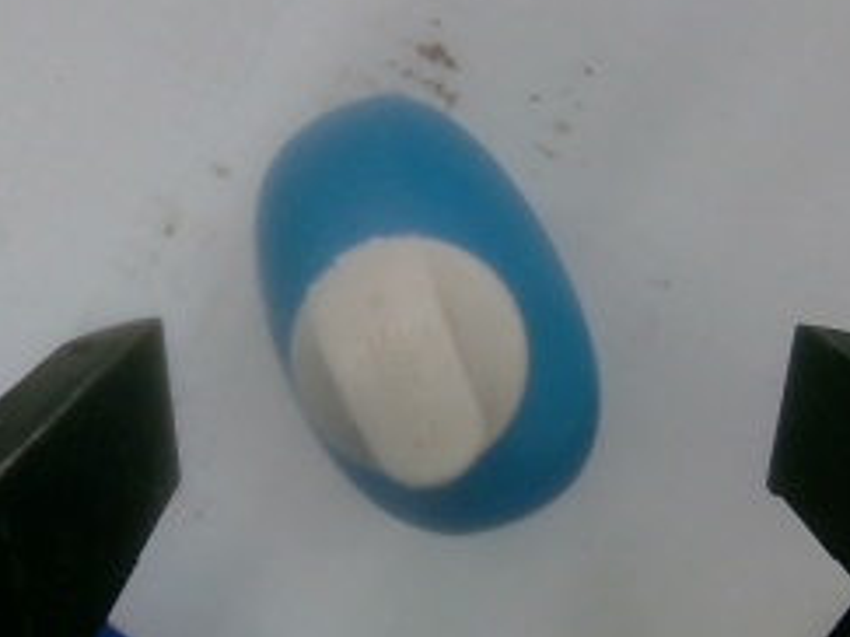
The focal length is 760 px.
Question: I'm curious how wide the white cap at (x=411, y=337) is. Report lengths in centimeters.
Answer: About 3.3 cm, judging by the image.

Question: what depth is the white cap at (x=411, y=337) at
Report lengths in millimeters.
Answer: Estimated at 96 mm.

